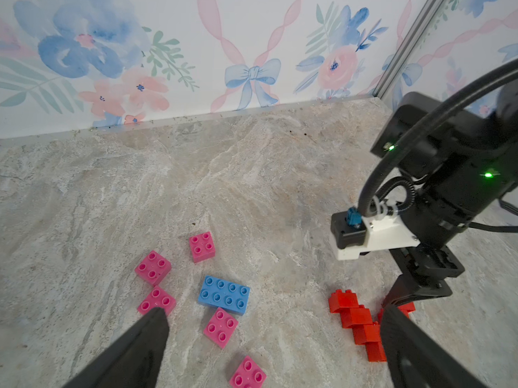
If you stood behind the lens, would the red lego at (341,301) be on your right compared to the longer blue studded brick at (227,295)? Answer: yes
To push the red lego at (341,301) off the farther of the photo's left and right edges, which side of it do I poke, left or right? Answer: right
